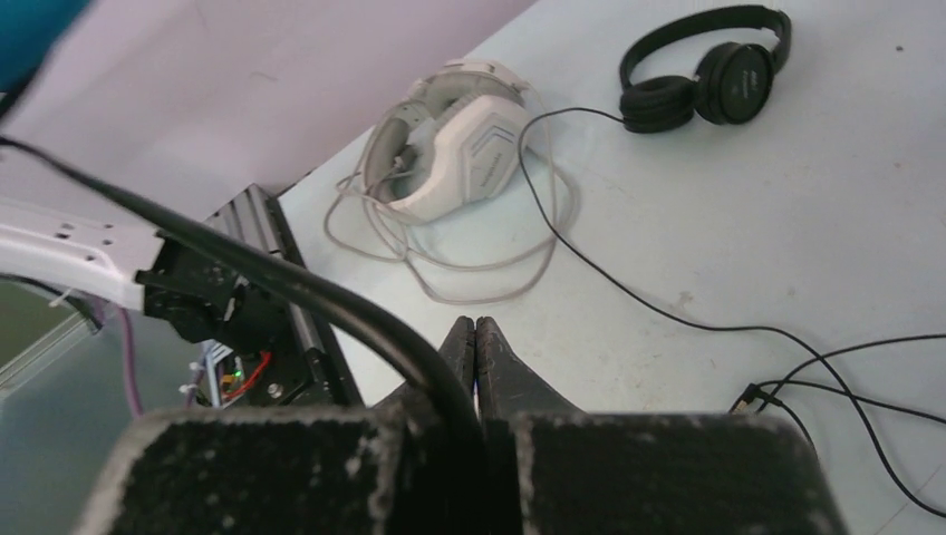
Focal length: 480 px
To tow the small all-black on-ear headphones seen at (x=724, y=94) farther from the large white padded over-ear headphones seen at (x=435, y=175), which way should the robot drag it, left or right? right
Which side of the small all-black on-ear headphones seen at (x=724, y=94), left or right, should a spoon go if it must sit between the small all-black on-ear headphones seen at (x=724, y=94) and the large white padded over-ear headphones seen at (x=435, y=175) in the picture? left
